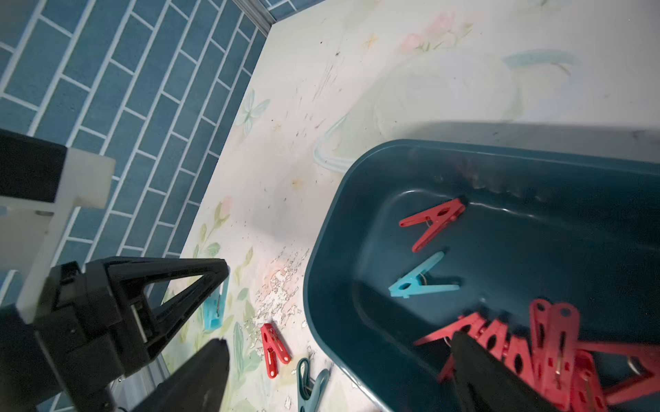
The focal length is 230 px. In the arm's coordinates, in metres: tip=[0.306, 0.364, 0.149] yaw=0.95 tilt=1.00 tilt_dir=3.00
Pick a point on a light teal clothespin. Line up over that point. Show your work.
Light teal clothespin: at (411, 285)
Going straight down, the gripper lands at: (425, 331)
Offset right in the picture: about -0.004 m
Offset up in the picture: about 0.034 m
Picture right, in the arm's axes = (cos(yaw), sin(yaw)) = (cos(0.95), sin(0.95)) = (0.582, 0.813)
Picture up, in the arm's axes = (-sin(yaw), cos(yaw)) = (-0.813, 0.582)
Move = offset right * picture right + offset up * picture up = -0.004 * (0.582, 0.813) + 0.034 * (-0.813, 0.582) = (-0.030, 0.017) m
Target = tip + move = (0.306, 0.364) + (-0.030, 0.017) = (0.276, 0.381) m
Length of the move = sqrt((-0.030)^2 + 0.017^2) = 0.034 m
Already lined up (within 0.02 m)? 0.034 >= 0.02, so no
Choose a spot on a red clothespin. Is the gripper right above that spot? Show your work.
Red clothespin: at (441, 215)
Going straight down, the gripper lands at: (425, 331)
Offset right in the picture: about 0.027 m
Offset up in the picture: about 0.089 m
Picture right, in the arm's axes = (cos(yaw), sin(yaw)) = (cos(0.95), sin(0.95)) = (0.582, 0.813)
Picture up, in the arm's axes = (-sin(yaw), cos(yaw)) = (-0.813, 0.582)
Move = offset right * picture right + offset up * picture up = 0.027 * (0.582, 0.813) + 0.089 * (-0.813, 0.582) = (-0.057, 0.074) m
Target = tip + move = (0.306, 0.364) + (-0.057, 0.074) = (0.249, 0.438) m
Length of the move = sqrt((-0.057)^2 + 0.074^2) = 0.093 m
Lined up (within 0.02 m)? 0.093 >= 0.02, so no
